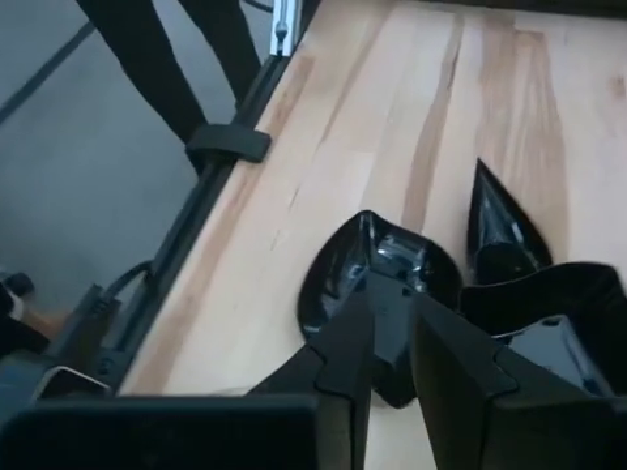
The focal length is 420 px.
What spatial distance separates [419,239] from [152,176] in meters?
1.213

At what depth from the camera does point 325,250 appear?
0.242 metres

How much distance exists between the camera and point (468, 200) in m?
0.275

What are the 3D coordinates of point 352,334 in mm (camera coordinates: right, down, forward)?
(7, 19, 78)

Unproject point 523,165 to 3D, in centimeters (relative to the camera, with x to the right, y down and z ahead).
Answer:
(14.9, -5.0, 28.8)

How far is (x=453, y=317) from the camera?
0.086 meters

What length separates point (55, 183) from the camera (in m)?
1.353

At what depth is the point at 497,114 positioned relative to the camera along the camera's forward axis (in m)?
0.318

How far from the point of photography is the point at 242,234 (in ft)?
0.931

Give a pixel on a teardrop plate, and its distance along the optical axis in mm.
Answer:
[376, 277], 234 mm

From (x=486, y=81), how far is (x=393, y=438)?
28.3cm

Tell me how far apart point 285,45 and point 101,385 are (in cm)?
30.2

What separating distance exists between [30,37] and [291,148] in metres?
2.021

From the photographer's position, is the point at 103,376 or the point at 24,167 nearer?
the point at 103,376

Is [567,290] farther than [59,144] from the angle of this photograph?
No

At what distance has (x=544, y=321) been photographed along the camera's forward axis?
0.222 meters

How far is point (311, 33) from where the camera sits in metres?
0.402

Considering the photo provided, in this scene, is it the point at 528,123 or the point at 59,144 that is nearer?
the point at 528,123
